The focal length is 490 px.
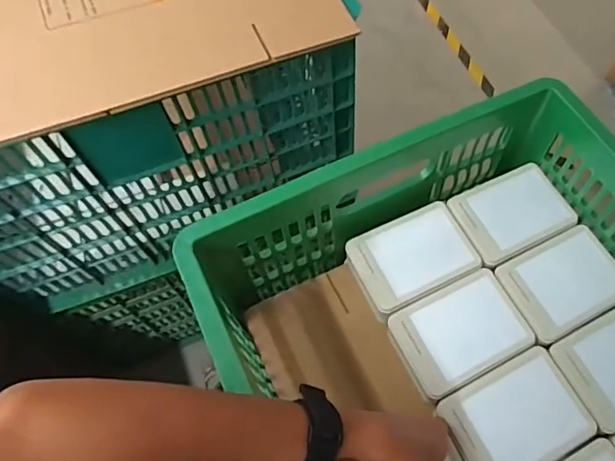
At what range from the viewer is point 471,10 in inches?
71.87

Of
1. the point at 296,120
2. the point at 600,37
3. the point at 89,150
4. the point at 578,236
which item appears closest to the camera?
the point at 578,236

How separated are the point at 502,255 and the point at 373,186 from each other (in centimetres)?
17.5

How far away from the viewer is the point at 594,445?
0.453 m

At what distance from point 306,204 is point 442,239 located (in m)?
0.167

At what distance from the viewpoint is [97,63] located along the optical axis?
1.911 ft

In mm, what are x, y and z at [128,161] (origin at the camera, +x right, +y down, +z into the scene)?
(-226, -89, 671)

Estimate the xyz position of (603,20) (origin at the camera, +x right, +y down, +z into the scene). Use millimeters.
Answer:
(1097, -779, 1679)

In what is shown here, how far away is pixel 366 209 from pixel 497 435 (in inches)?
11.48

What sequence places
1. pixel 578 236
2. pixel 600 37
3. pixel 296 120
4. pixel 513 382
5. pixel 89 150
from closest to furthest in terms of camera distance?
1. pixel 513 382
2. pixel 578 236
3. pixel 89 150
4. pixel 296 120
5. pixel 600 37

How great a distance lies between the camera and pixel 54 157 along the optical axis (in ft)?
2.089

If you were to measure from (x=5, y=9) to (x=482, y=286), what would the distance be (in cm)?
63.6

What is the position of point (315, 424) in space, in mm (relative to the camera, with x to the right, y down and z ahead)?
(8, 138, 343)

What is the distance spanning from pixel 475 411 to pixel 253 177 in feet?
1.635

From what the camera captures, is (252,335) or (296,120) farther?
(296,120)

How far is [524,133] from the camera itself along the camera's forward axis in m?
0.585

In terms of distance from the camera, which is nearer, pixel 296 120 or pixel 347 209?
pixel 347 209

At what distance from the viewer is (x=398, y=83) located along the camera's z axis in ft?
5.486

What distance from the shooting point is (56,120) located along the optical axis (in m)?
0.549

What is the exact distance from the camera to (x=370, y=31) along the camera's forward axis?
5.551ft

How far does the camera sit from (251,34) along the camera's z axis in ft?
1.929

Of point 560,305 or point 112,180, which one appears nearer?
point 560,305

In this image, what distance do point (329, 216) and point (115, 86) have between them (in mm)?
272
